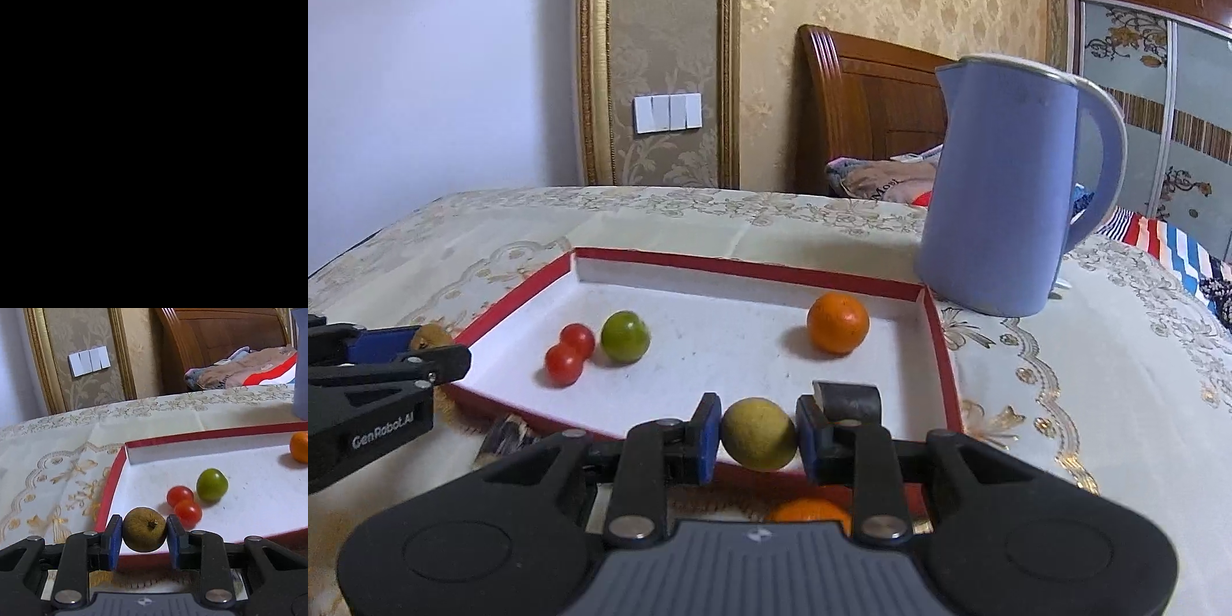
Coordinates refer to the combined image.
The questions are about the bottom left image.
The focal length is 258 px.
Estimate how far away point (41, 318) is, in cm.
76.2
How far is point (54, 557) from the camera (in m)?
0.091
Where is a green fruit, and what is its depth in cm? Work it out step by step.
Position in the image: (212, 485)
Edges: (198, 476), (223, 496)
Size in the image = sqrt((223 - 198)**2 + (496 - 476)**2) = 32 px
True size ~ 3.4 cm
Distance from the camera = focal length * true size / size in the image = 258 * 3.4 / 32 = 27.4 cm
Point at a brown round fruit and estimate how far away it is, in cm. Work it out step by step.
Position in the image: (145, 529)
Edges: (144, 506), (144, 552)
Size in the image = 552 - 506 = 46 px
True size ~ 2.6 cm
Distance from the camera = focal length * true size / size in the image = 258 * 2.6 / 46 = 14.6 cm
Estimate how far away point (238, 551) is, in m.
0.094
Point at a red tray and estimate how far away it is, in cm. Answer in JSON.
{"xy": [112, 485], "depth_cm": 28.7}
